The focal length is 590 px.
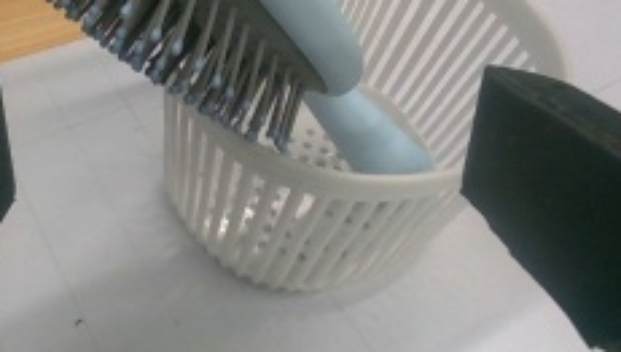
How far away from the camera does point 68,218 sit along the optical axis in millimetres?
230

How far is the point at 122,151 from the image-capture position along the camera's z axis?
10.00 inches

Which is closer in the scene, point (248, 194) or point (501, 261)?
point (248, 194)

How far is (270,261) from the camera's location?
21.5 centimetres

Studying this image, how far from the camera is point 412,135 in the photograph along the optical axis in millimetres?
287

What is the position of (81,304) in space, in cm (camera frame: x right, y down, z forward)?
(-8.6, 4.9, 21.3)

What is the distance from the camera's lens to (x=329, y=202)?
17.3 centimetres

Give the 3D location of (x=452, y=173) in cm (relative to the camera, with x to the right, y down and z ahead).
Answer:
(3.9, -0.1, 17.3)

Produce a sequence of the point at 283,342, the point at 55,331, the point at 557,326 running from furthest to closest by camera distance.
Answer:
the point at 557,326 > the point at 283,342 > the point at 55,331

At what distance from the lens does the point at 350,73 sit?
5.69 inches

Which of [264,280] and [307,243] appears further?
[264,280]

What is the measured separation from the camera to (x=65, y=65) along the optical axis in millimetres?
272

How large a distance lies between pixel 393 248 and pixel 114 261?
0.108m

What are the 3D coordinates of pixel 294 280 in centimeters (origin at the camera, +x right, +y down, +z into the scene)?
(-0.7, 3.9, 22.6)

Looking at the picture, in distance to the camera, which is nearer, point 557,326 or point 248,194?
point 248,194

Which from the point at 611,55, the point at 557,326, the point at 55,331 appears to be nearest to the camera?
the point at 55,331

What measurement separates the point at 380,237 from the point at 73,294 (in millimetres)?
116

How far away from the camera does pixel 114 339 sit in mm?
210

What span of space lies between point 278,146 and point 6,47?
0.211 m

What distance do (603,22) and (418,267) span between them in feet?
0.791

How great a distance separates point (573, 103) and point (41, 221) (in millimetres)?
202

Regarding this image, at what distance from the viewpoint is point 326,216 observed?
7.17 inches

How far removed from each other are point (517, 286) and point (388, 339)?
0.069 meters
